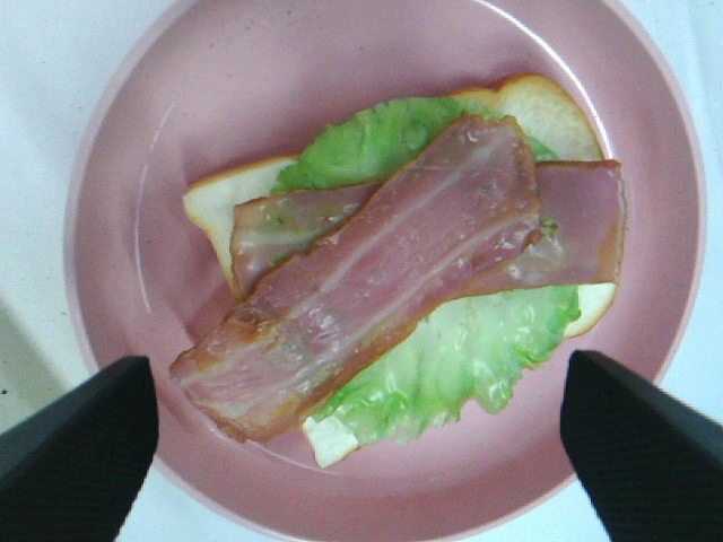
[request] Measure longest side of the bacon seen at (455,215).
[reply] 13.2 cm
